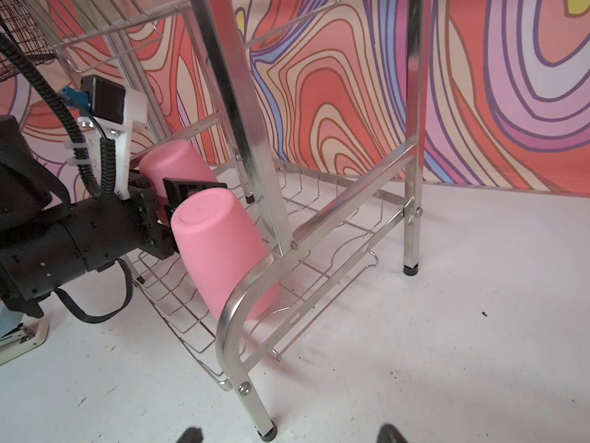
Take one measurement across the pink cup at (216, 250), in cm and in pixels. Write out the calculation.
Physical span ≈ 6.9 cm
Edges: (186, 267), (256, 228)
Span in pixels = √((256 - 186)² + (267 - 228)²) = 80 px
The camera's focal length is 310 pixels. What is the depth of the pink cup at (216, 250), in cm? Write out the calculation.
Depth = focal length × physical span / span in pixels = 310 × 6.9 / 80 = 26.7 cm
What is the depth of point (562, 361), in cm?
26.1
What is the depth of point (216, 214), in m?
0.256
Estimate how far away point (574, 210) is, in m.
0.369
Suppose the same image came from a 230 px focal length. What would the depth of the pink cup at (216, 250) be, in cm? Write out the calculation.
Depth = focal length × physical span / span in pixels = 230 × 6.9 / 80 = 19.8 cm
